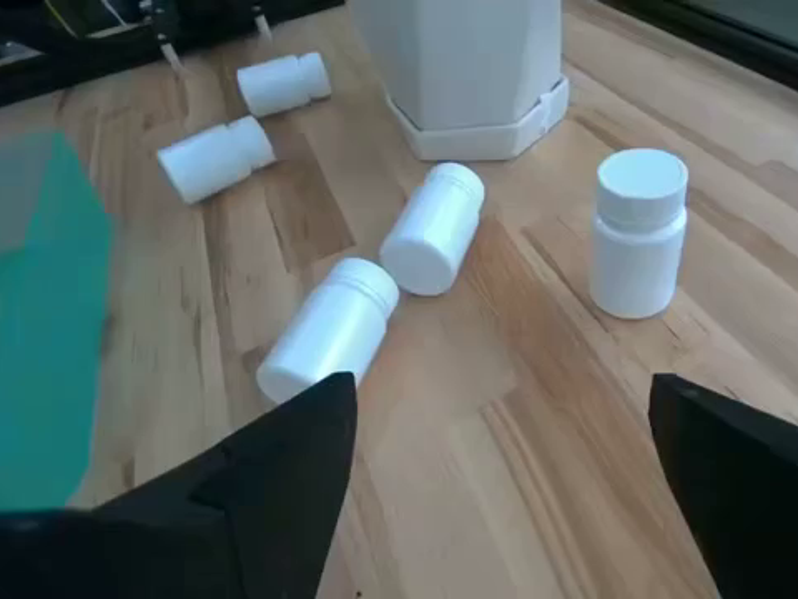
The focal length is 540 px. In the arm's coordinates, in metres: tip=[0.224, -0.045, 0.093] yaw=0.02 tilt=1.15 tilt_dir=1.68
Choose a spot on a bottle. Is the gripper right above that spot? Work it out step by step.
Bottle: at (640, 210)
Spot straight below the gripper: (548, 575)
Offset right in the image ≈ 0.052 m
Offset up in the image ≈ 0.110 m
Image right, in the arm's axes = (cos(yaw), sin(yaw)) = (cos(0.02), sin(0.02)) = (1.000, 0.020)
Image up, in the arm's axes = (-sin(yaw), cos(yaw)) = (-0.020, 1.000)
Move = offset right × image right + offset up × image up = 0.052 × (1.000, 0.020) + 0.110 × (-0.020, 1.000) = (0.050, 0.111) m
New position = tip + move = (0.224, -0.045) + (0.050, 0.111) = (0.274, 0.066) m
Distance to move = √(0.050² + 0.111²) = 0.122 m
Lined up (within 0.02 m)? 0.122 ≥ 0.02, so no
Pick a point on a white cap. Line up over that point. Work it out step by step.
White cap: at (640, 173)
Spot straight below the gripper: (548, 575)
Offset right in the image ≈ 0.057 m
Offset up in the image ≈ 0.127 m
Image right, in the arm's axes = (cos(yaw), sin(yaw)) = (cos(0.02), sin(0.02)) = (1.000, 0.020)
Image up, in the arm's axes = (-sin(yaw), cos(yaw)) = (-0.020, 1.000)
Move = offset right × image right + offset up × image up = 0.057 × (1.000, 0.020) + 0.127 × (-0.020, 1.000) = (0.054, 0.128) m
New position = tip + move = (0.224, -0.045) + (0.054, 0.128) = (0.278, 0.083) m
Distance to move = √(0.054² + 0.128²) = 0.139 m
Lined up before moving (within 0.02 m)? 0.139 ≥ 0.02, so no
